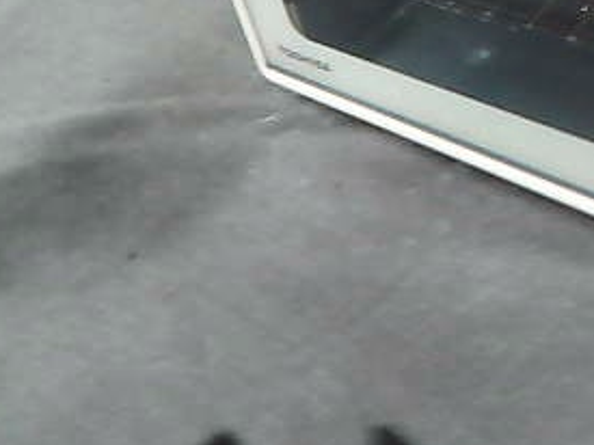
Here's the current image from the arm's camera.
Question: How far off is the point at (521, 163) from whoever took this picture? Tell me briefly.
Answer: Looks like 18.6 in.

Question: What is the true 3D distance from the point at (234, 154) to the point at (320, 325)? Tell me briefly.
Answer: It's about 5.8 in.

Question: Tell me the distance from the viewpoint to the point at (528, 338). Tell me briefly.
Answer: It's roughly 17.3 in from the lens.

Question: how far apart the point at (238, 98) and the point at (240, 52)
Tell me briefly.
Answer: roughly 1.9 in

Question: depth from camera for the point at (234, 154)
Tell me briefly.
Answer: Approximately 22.9 in.

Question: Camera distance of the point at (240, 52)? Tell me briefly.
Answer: Close to 25.5 in.

